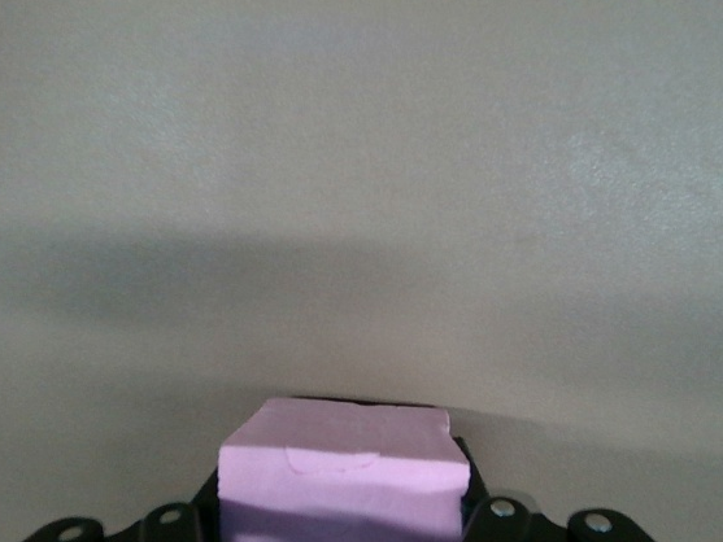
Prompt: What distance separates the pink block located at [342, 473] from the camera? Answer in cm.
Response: approximately 11.8 cm

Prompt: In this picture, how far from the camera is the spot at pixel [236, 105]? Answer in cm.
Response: approximately 17.9 cm

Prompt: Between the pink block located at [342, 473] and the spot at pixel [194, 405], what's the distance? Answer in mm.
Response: approximately 95 mm

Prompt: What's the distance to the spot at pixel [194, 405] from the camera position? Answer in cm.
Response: approximately 19.2 cm

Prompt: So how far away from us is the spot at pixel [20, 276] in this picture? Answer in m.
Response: approximately 0.196 m

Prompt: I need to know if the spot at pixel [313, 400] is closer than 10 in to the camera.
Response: yes

